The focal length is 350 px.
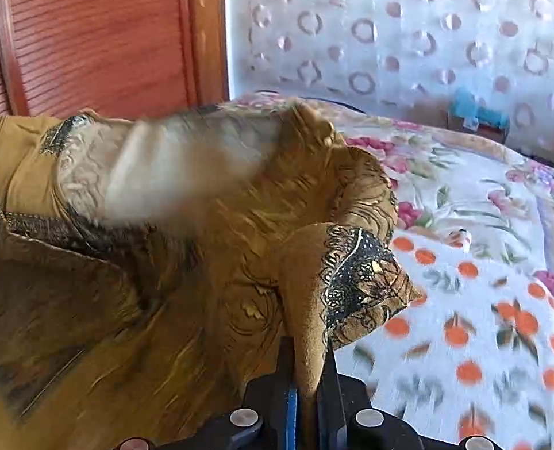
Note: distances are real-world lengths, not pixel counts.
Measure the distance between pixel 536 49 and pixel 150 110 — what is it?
173.9cm

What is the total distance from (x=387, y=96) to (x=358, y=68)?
0.223 m

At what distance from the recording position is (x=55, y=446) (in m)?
0.161

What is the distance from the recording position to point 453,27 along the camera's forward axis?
142.0 cm

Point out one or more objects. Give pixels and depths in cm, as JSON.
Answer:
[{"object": "bed", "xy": [497, 327], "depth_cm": 22.3}, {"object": "pink-floral quilt", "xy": [468, 195], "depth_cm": 82.8}]

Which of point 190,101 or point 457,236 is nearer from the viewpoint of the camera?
point 457,236

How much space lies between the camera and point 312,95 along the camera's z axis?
201.2 cm

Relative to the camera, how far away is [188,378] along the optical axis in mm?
200

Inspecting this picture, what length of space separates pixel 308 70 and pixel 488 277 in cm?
192.3

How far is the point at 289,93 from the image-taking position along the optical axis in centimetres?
207.6

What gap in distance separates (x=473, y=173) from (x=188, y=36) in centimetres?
108.1

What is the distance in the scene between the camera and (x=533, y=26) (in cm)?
117.5

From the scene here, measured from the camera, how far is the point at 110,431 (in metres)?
0.172

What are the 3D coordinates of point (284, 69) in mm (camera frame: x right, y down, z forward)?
(33, -946, 2007)

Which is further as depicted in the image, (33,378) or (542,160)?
(542,160)

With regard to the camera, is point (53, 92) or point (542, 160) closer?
point (53, 92)

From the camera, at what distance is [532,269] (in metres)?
0.612

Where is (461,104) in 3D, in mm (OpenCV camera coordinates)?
(916, -633, 1552)
